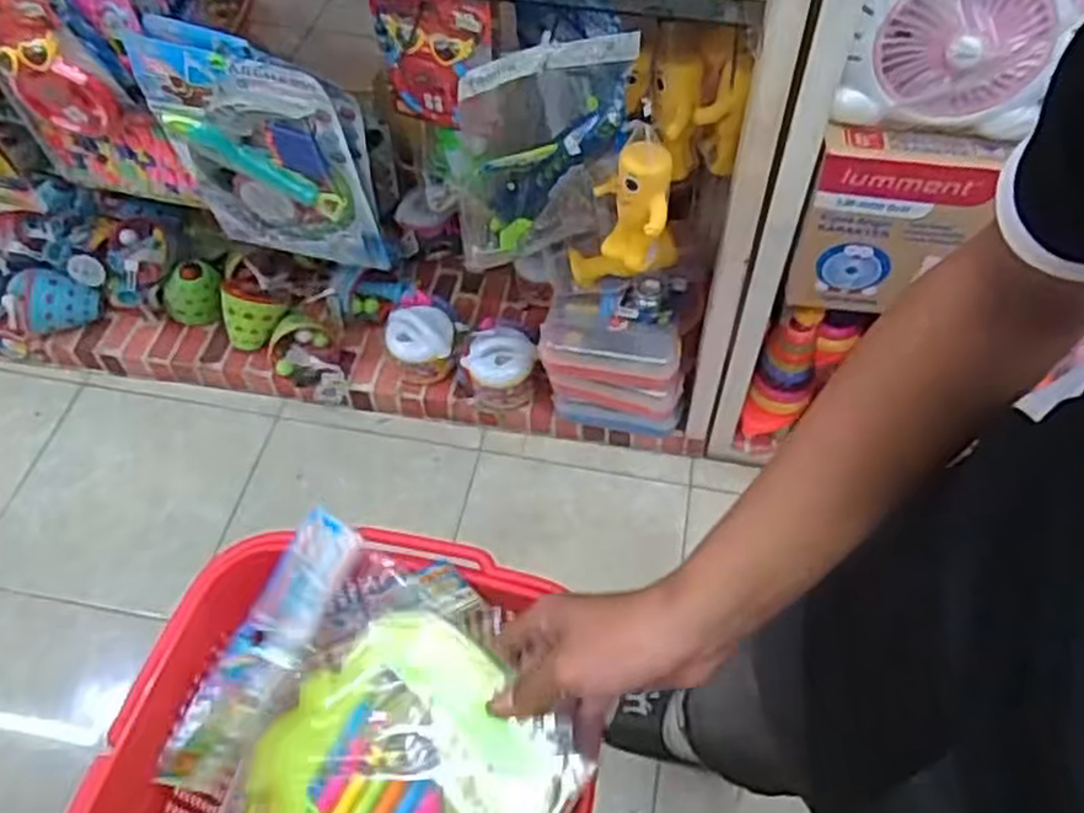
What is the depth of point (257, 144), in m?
1.194
